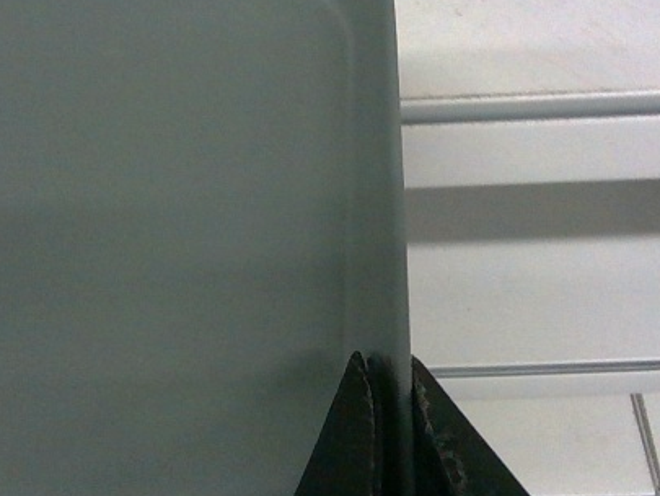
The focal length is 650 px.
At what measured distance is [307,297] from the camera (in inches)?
4.49

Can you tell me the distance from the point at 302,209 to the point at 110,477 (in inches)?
2.20

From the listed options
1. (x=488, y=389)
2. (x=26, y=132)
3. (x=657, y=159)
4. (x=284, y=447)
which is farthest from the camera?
(x=488, y=389)

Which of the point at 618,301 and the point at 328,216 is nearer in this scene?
the point at 328,216

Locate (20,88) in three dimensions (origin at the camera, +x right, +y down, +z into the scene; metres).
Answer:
(-0.066, -0.034, 0.136)

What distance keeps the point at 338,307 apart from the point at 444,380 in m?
0.422

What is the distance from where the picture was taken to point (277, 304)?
0.113 m

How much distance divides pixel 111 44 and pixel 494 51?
17.3 cm

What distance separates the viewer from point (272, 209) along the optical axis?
122 millimetres

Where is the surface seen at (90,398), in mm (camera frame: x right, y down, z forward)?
(-39, 25, 106)

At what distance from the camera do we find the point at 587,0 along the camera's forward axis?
279mm

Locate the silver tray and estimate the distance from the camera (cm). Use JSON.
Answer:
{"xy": [80, 250], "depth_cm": 11.8}

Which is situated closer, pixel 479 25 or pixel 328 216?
pixel 328 216

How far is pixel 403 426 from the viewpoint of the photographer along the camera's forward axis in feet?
0.279

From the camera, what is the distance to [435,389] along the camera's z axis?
0.090 m

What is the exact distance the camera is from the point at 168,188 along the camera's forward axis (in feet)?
0.408

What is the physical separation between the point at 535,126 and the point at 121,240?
0.186 meters

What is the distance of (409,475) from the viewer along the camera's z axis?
82mm
